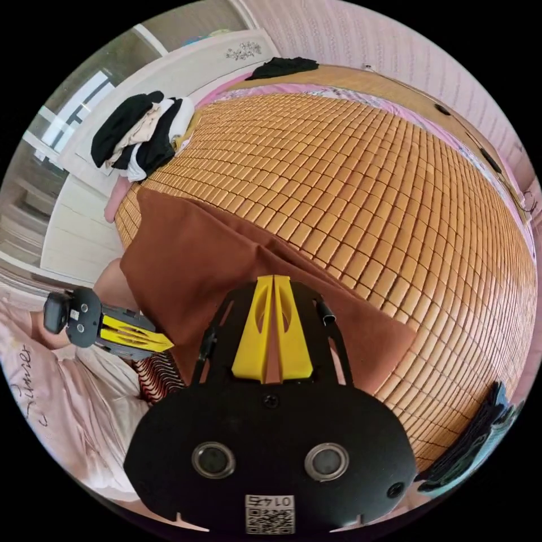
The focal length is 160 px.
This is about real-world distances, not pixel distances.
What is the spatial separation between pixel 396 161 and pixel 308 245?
0.293 m

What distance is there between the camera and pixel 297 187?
0.890 feet

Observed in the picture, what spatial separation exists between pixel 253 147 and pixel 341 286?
1.264 ft

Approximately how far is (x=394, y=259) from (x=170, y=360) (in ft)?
1.822

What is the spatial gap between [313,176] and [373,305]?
251mm

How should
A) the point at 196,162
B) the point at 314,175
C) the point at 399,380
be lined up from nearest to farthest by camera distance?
1. the point at 399,380
2. the point at 314,175
3. the point at 196,162

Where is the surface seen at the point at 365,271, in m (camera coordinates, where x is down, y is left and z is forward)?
(-0.009, -0.136, 0.211)

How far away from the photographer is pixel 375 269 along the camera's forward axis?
208 mm

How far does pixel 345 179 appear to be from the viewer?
0.817 feet

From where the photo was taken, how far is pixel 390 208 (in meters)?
0.218

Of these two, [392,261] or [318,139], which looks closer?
[392,261]

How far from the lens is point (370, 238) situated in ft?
0.717

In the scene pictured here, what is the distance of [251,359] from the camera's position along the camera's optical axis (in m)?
0.064

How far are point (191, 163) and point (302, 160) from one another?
349 millimetres

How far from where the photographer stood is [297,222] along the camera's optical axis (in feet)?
0.832

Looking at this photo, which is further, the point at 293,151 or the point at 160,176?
the point at 160,176

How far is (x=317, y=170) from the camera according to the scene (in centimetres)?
26.7

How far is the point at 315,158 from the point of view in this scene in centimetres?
27.3

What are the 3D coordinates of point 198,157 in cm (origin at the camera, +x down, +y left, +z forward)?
(-36.9, 23.0, 37.6)

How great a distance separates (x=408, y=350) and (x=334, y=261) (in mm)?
177

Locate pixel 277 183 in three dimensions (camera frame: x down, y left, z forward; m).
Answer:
(-0.186, -0.008, 0.281)

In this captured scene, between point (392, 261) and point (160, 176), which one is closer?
point (392, 261)

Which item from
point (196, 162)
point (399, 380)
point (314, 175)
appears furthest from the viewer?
point (196, 162)
